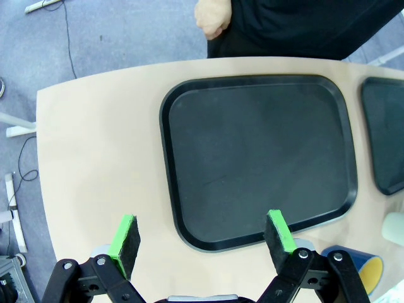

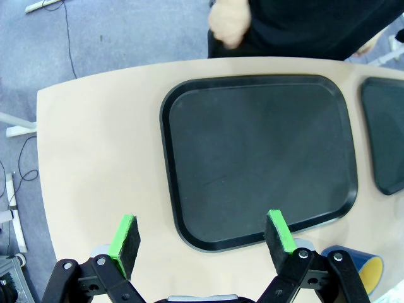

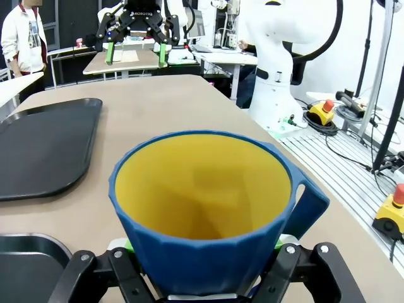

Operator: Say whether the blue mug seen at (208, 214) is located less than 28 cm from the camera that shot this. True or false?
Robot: True
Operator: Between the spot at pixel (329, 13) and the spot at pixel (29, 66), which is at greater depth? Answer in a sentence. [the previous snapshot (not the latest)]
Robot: Between the spot at pixel (329, 13) and the spot at pixel (29, 66), the one lying at greater depth is the spot at pixel (29, 66).
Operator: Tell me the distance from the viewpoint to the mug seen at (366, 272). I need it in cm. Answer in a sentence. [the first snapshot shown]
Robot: Looking through the camera, the mug seen at (366, 272) is about 28.6 cm away.
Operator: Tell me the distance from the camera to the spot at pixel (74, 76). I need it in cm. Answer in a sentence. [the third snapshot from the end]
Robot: Measured from the camera, the spot at pixel (74, 76) is 115.8 cm away.
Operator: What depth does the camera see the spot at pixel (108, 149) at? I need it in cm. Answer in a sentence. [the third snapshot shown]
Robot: Measured from the camera, the spot at pixel (108, 149) is 33.0 cm away.
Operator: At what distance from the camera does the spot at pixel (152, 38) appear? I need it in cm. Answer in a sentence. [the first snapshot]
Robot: Measured from the camera, the spot at pixel (152, 38) is 122.4 cm away.
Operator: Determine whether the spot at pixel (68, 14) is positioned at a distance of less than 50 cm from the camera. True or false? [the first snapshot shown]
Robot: False
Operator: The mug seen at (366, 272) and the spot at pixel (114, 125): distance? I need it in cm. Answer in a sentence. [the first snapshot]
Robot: The straight-line distance between the mug seen at (366, 272) and the spot at pixel (114, 125) is 49.5 cm.
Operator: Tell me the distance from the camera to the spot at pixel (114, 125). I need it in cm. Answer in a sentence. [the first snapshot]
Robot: From the look of it, the spot at pixel (114, 125) is 33.3 cm from the camera.
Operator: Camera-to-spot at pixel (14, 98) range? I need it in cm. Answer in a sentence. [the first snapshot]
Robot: Relative to the camera, the spot at pixel (14, 98) sits at a depth of 110.3 cm.
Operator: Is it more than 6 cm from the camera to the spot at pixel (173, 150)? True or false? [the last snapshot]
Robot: True
